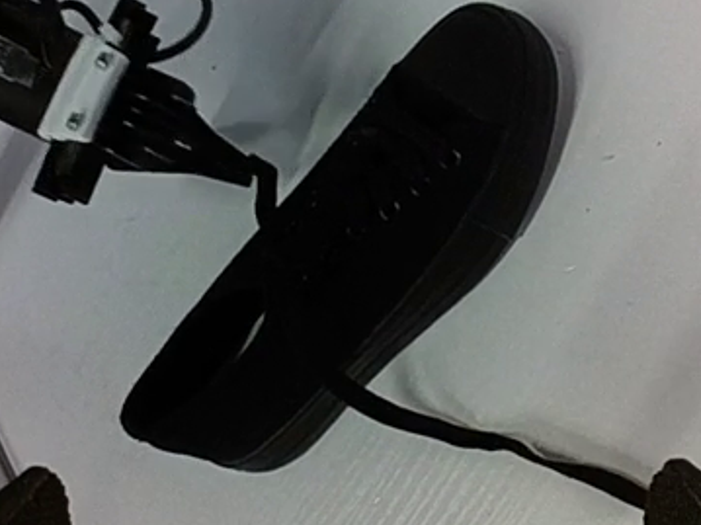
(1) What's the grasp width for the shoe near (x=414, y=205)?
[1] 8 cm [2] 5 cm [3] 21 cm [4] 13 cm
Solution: [1]
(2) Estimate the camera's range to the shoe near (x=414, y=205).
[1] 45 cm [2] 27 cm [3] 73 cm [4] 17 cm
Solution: [2]
